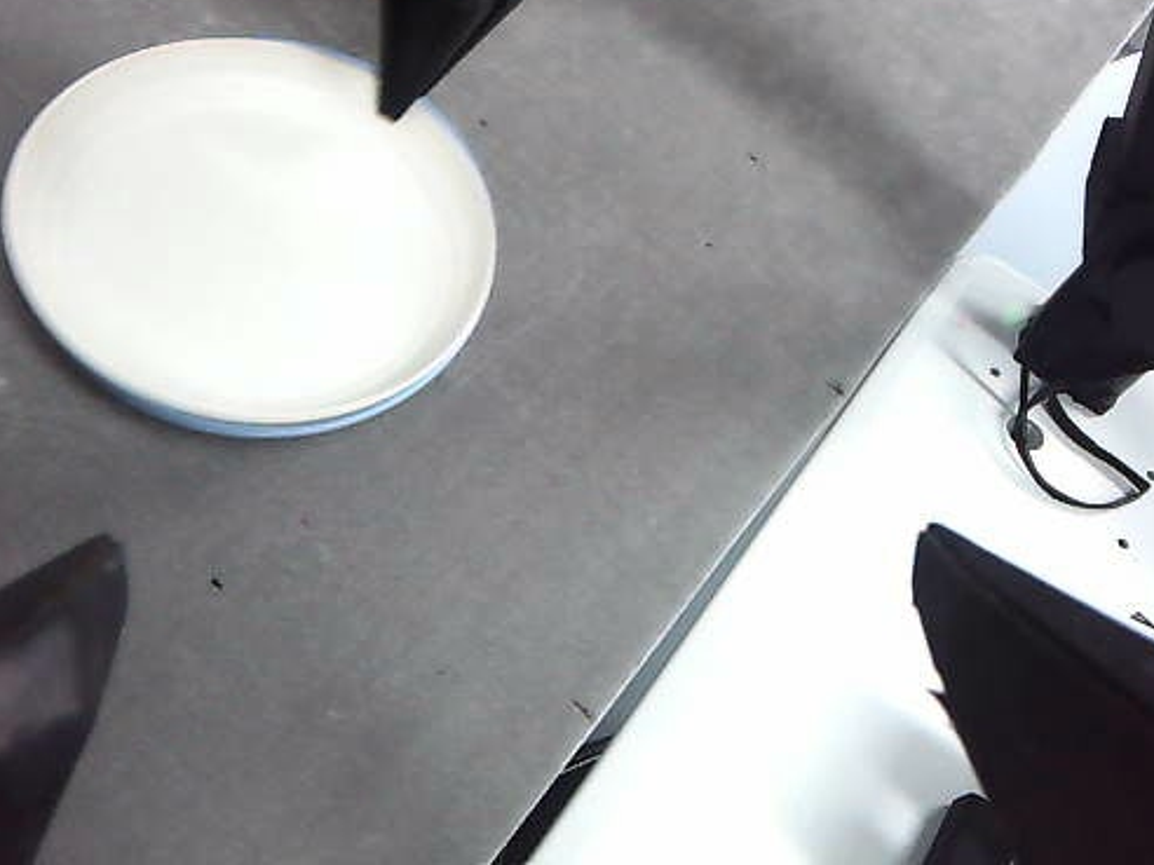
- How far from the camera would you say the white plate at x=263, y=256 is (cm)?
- 51.9 cm
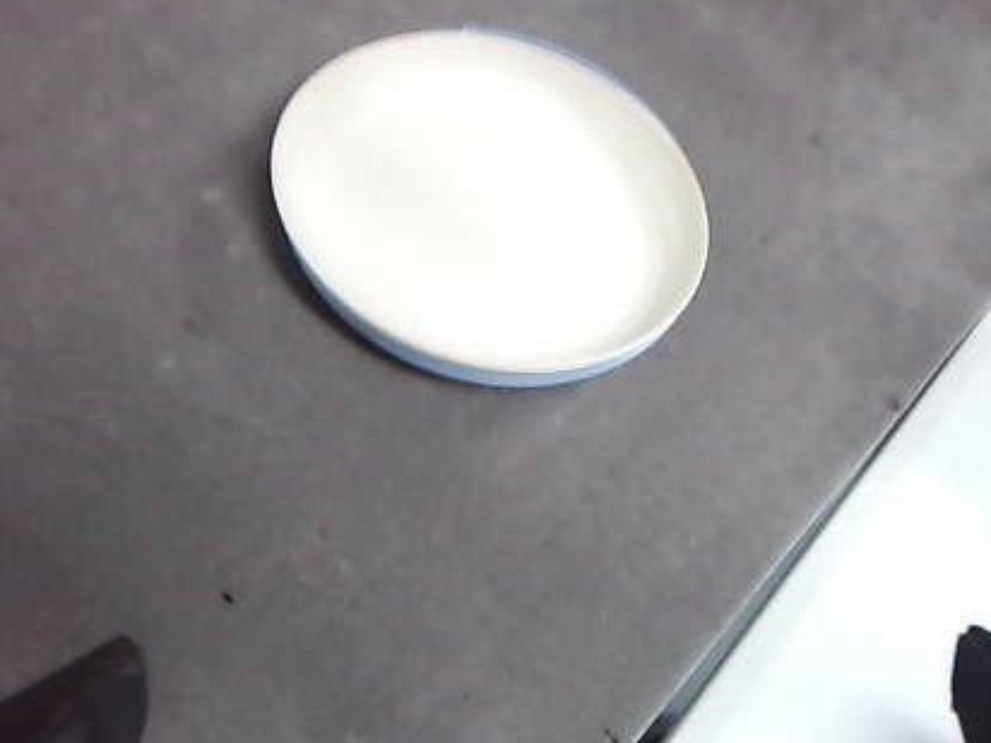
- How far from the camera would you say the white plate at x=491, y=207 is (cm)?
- 52.3 cm
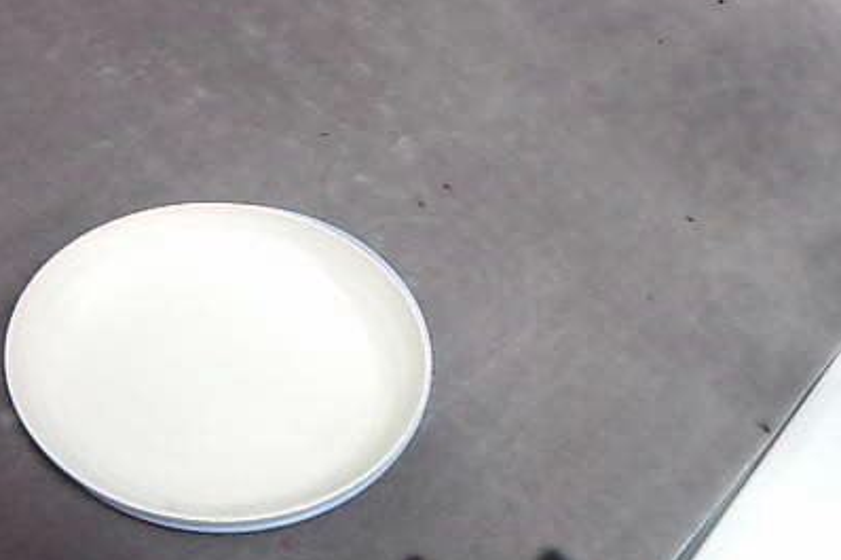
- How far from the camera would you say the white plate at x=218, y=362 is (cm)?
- 50.3 cm
